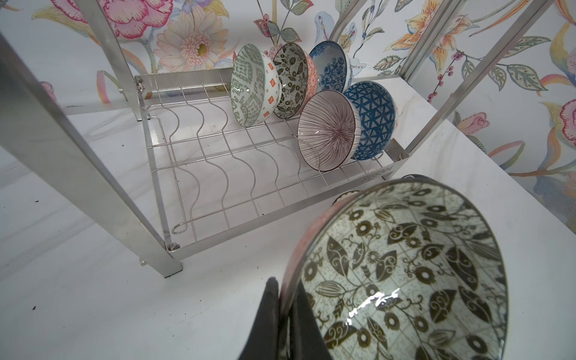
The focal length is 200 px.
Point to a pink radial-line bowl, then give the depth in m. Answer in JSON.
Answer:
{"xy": [327, 131], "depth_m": 0.344}

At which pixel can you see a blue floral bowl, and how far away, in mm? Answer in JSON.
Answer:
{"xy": [332, 66], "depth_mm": 410}

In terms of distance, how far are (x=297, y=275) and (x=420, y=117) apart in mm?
607

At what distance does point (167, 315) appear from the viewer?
220 mm

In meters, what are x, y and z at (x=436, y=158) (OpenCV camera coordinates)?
(0.341, -0.034, 0.454)

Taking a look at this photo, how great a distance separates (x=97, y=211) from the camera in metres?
0.120

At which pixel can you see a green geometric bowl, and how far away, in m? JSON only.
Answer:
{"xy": [250, 87], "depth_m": 0.378}

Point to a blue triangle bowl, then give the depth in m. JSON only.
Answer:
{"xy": [371, 121], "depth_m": 0.313}

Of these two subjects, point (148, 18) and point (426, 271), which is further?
point (148, 18)

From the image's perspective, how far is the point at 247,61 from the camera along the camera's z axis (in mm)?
345

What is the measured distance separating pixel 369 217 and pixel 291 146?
0.889 feet

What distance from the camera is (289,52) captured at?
14.16 inches

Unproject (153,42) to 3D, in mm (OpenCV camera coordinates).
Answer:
(-237, -221, 362)

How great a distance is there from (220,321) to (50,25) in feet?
1.490

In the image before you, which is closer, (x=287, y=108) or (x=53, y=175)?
(x=53, y=175)

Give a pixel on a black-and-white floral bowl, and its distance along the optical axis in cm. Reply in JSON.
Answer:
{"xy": [405, 273], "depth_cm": 13.2}

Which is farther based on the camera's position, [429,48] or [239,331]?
[429,48]

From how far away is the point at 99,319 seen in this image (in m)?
0.209

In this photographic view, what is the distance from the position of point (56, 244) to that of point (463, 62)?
0.910 metres

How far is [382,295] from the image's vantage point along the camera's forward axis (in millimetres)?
134

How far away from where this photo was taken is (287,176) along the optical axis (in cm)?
34.7

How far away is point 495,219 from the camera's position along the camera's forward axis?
386mm
